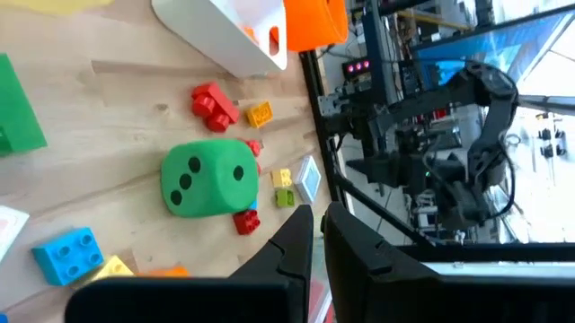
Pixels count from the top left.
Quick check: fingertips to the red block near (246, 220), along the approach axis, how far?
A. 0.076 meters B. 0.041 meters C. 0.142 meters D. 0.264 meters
D

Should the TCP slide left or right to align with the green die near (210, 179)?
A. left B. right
A

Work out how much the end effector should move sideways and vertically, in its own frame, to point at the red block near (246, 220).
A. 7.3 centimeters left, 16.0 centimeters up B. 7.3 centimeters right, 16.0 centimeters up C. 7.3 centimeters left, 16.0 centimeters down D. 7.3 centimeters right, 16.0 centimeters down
C

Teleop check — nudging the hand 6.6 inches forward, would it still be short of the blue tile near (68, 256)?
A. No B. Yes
A

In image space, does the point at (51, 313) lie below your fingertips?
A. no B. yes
B

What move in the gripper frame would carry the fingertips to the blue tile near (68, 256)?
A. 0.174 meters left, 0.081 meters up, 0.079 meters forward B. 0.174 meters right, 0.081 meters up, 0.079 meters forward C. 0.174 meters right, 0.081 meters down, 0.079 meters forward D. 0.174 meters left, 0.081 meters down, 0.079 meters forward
D

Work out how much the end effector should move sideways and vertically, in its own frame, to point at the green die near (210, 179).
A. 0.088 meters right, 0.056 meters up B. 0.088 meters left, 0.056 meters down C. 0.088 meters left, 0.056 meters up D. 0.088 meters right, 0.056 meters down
B

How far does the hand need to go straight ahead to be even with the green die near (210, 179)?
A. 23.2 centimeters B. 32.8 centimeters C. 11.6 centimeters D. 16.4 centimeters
D

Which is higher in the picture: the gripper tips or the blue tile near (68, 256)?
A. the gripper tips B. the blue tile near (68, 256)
A

